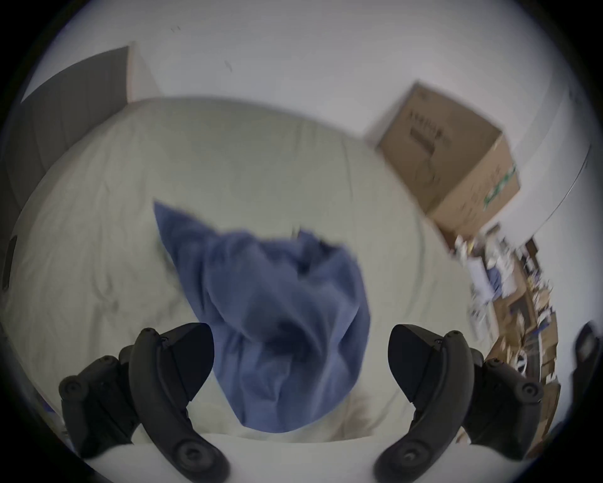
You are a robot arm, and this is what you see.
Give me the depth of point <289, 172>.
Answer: 0.392 meters from the camera.
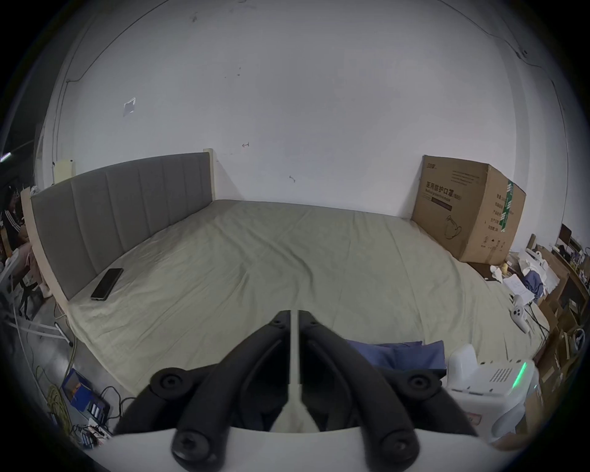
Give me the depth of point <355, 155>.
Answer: 1.020 meters from the camera.
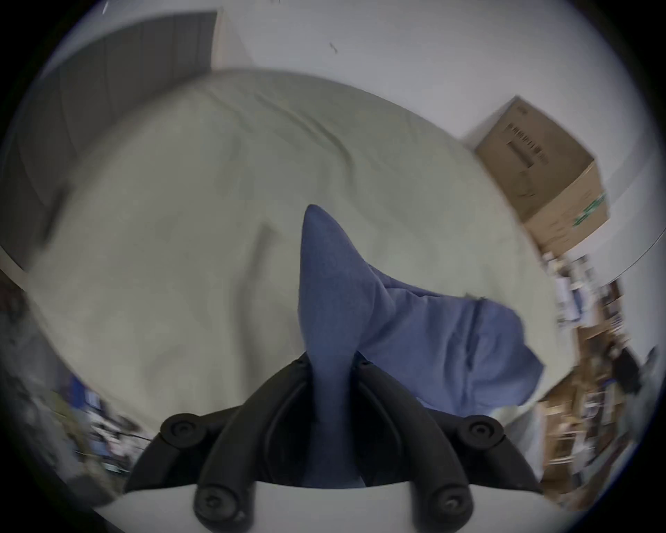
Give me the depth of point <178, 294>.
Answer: 0.158 meters from the camera.
